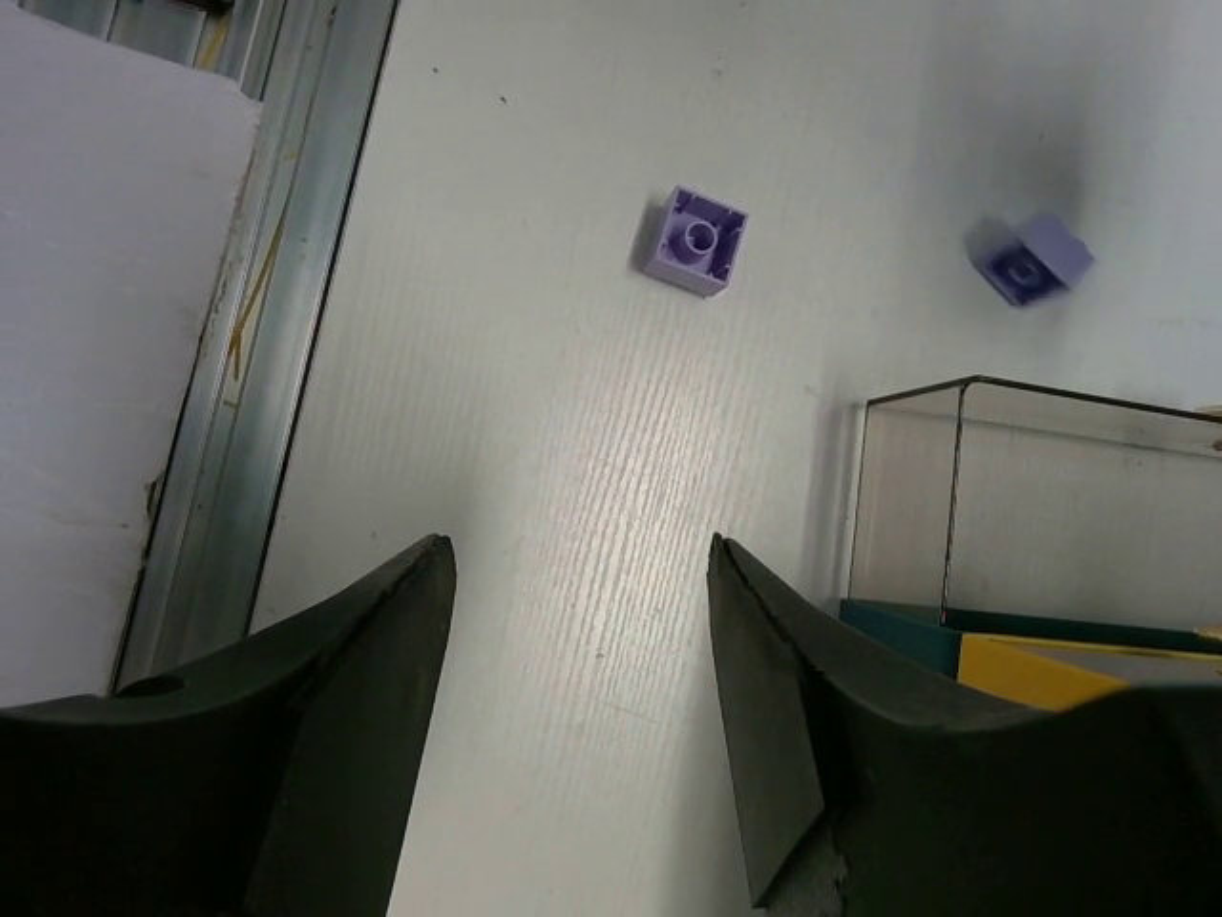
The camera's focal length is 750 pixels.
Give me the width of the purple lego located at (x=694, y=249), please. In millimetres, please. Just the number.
32
